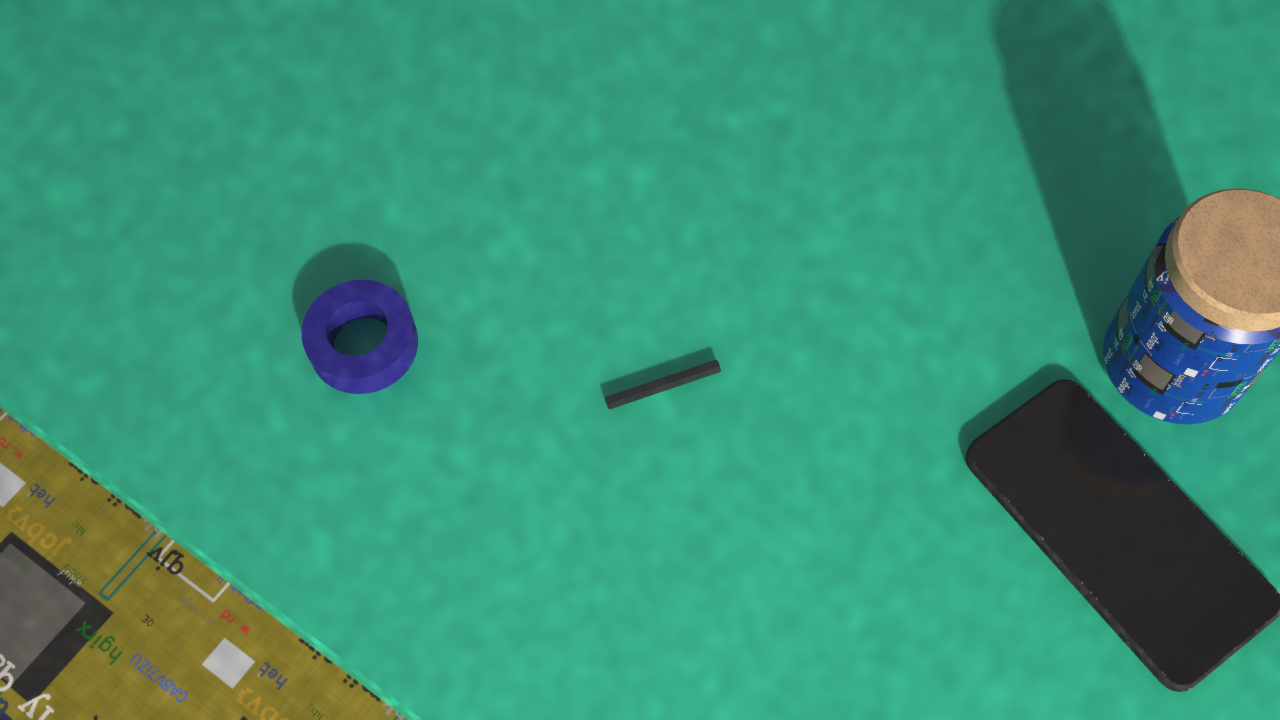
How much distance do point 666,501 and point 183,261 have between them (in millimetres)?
298

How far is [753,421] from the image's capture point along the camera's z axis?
0.75 metres

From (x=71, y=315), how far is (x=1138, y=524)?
563mm

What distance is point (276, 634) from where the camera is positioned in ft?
5.10

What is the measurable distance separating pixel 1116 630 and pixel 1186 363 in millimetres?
131

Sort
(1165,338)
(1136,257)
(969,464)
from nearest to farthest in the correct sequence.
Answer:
(1165,338) < (969,464) < (1136,257)

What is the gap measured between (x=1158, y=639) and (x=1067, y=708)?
54mm

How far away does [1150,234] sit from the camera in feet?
2.61

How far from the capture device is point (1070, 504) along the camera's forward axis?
72.0cm

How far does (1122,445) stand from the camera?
28.87 inches

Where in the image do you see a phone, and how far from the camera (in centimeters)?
[1123,534], 71.3 centimeters

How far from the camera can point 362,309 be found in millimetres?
775

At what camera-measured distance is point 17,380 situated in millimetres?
771

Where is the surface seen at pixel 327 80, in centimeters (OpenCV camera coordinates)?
(-18.2, -16.2, 85.3)

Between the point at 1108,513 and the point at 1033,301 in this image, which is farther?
the point at 1033,301

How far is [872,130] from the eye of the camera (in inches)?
32.66

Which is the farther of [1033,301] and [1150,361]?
[1033,301]

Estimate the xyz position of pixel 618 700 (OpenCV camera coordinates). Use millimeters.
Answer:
(-10, 160, 691)
